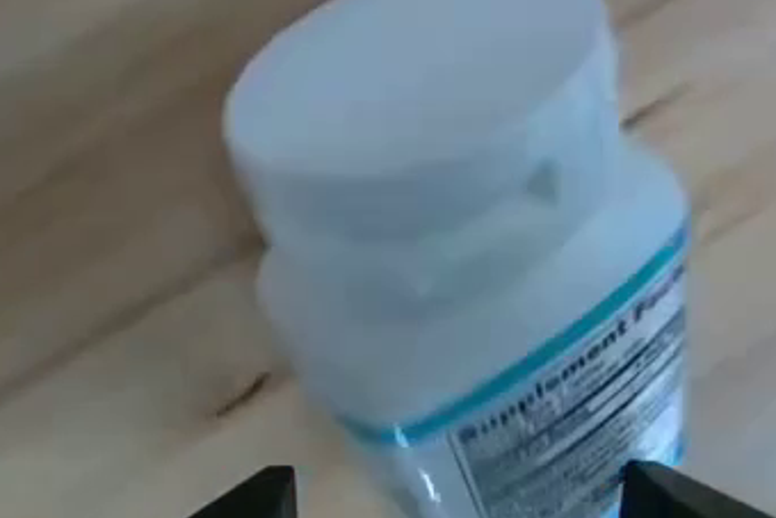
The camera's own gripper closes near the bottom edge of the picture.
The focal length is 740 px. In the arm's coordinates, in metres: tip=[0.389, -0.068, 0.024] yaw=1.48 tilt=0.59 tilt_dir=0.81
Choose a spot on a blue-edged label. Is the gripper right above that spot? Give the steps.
Blue-edged label: pixel (569, 430)
Spot straight below the gripper: (458, 495)
Gap right in the image: about 0.009 m
Gap up in the image: about 0.019 m
Image right, in the arm's axes = (cos(yaw), sin(yaw)) = (cos(1.48), sin(1.48)) = (0.091, 0.996)
Image up, in the arm's axes = (-sin(yaw), cos(yaw)) = (-0.996, 0.091)
Move = gap right * image right + gap up * image up = 0.009 * (0.091, 0.996) + 0.019 * (-0.996, 0.091) = (-0.018, 0.011) m
Goal = tip + move = (0.389, -0.068) + (-0.018, 0.011) = (0.371, -0.057) m
Length of the move = sqrt((-0.018)^2 + 0.011^2) = 0.021 m
Lined up (within 0.02 m)? 0.021 >= 0.02, so no
